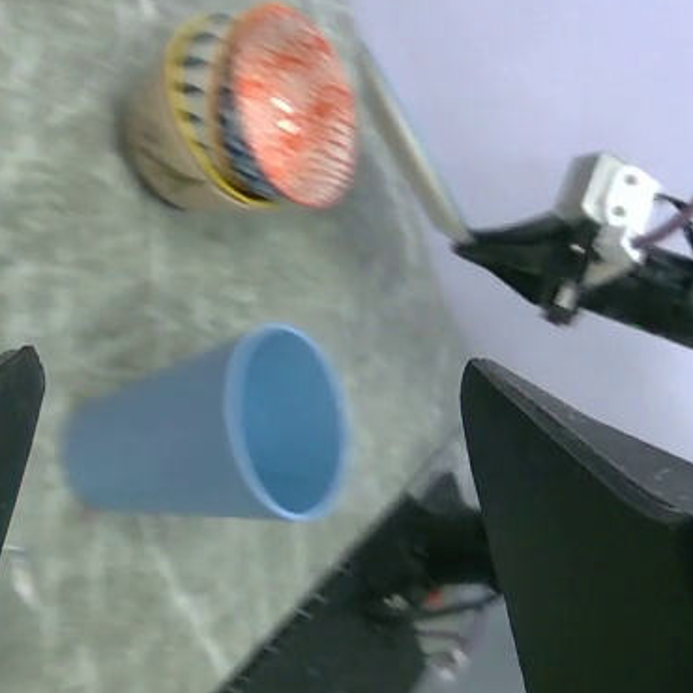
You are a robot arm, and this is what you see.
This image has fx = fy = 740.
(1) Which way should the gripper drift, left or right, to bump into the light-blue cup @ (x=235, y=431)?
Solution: left
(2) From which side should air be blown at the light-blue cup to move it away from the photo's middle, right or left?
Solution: right
